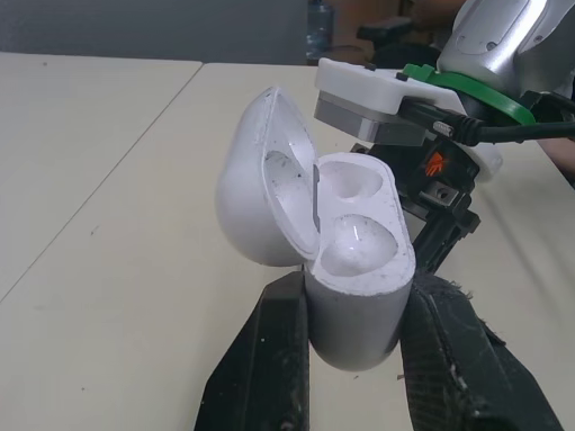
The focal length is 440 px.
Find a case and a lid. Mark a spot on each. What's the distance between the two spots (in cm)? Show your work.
Case: at (360, 240), depth ≈ 8.8 cm
Lid: at (266, 206), depth ≈ 7.6 cm
Gap in the image plane ≈ 1.8 cm
Depth gap = 8.8 - 7.6 = 1.2 cm
Straight-line distance = √(gap in the image plane² + depth gap²) = √(1.8² + 1.2²) = 2.2 cm
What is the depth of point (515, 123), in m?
0.206
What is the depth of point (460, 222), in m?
0.220
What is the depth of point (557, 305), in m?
0.275
